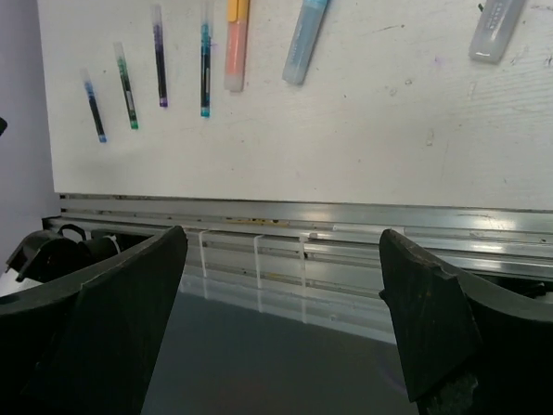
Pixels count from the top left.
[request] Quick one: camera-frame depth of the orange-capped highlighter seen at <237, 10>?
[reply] Estimated at 400mm.
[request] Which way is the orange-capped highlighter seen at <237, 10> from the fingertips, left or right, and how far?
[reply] 61mm left.
